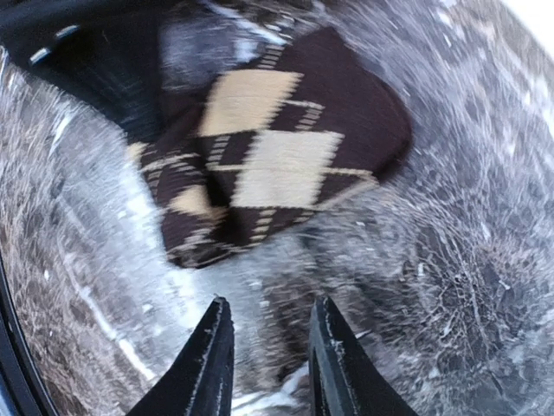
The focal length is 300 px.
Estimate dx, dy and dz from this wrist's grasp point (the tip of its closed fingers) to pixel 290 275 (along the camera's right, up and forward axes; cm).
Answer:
(0.8, 0.2, 4.2)

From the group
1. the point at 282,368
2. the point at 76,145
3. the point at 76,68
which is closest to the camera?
the point at 76,68

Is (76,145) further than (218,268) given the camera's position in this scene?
Yes

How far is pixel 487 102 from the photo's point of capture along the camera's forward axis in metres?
0.128

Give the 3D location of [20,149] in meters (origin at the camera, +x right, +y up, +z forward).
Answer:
(-0.173, 0.041, 0.154)

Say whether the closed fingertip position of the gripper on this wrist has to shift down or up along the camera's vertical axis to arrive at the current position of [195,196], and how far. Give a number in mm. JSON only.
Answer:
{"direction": "up", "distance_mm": 34}

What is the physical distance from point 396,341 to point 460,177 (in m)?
0.083

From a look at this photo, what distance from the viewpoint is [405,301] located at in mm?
116

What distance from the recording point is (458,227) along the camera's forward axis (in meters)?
0.119

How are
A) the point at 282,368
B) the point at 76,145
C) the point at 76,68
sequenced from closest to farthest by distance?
the point at 76,68
the point at 282,368
the point at 76,145

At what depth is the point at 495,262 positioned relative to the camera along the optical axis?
0.113 m

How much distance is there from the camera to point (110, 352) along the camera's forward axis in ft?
0.404

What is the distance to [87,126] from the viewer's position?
5.86 inches

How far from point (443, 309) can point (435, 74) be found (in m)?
0.121

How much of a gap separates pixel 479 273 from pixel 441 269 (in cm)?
2.2

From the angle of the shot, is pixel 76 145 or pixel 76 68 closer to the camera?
pixel 76 68

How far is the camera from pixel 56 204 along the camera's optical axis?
14.1cm

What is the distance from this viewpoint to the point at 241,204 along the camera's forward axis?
12.0 centimetres

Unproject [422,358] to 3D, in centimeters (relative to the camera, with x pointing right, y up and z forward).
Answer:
(6.9, -6.7, 10.9)

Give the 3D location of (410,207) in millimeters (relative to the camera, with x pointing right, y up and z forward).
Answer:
(64, 1, 123)

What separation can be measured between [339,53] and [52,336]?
0.692 feet

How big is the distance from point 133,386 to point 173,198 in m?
0.098

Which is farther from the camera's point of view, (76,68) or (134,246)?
(134,246)

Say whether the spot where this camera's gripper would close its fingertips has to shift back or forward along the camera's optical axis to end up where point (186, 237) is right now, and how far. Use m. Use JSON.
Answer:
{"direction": "forward", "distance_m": 0.021}

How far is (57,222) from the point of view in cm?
13.9

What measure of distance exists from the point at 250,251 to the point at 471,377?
125 mm

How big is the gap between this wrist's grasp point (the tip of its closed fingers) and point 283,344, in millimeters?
47
